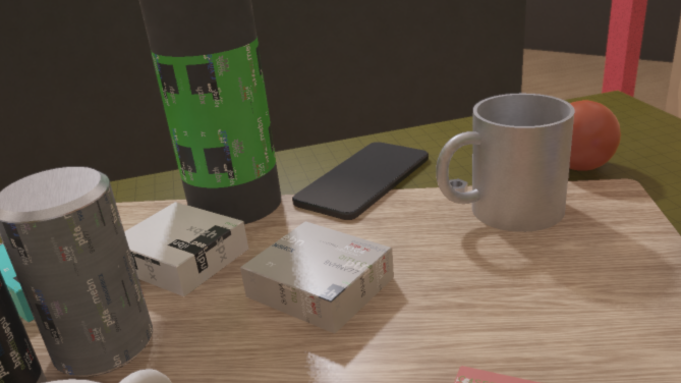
[INFO] range to the mug near 515,161: 0.48 meters.
[INFO] estimated depth of the surface at 553,303: 0.42 meters.
[INFO] the surface at 542,106 depth: 0.53 meters.
[INFO] distance camera to the box near 319,275: 0.43 meters.
[INFO] the surface at 237,225 distance to camera: 0.51 meters.
[INFO] the surface at 209,208 depth: 0.56 meters.
